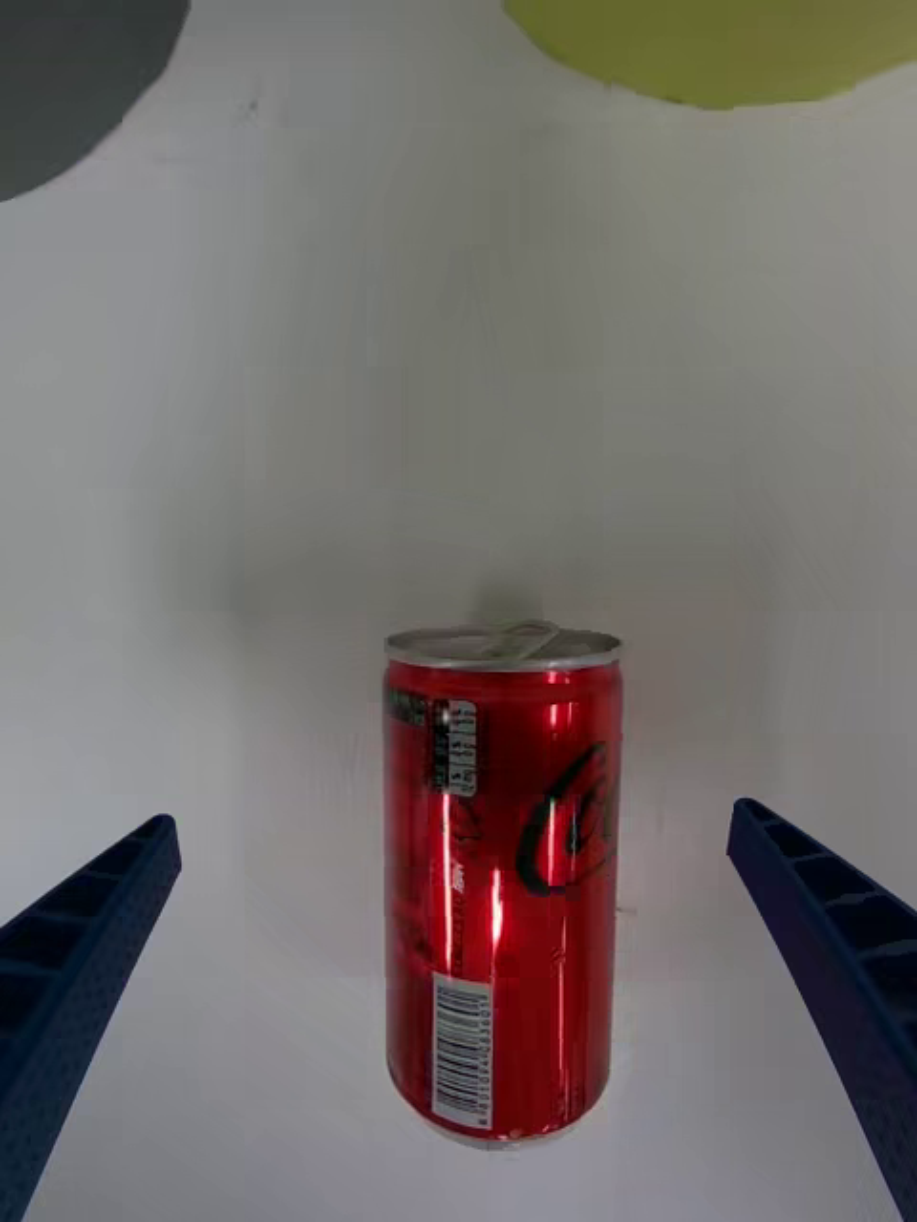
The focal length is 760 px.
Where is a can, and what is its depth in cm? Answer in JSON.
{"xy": [501, 879], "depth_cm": 14.3}
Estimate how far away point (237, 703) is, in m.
0.20
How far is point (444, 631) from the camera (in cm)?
18.9
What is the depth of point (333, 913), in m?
0.20
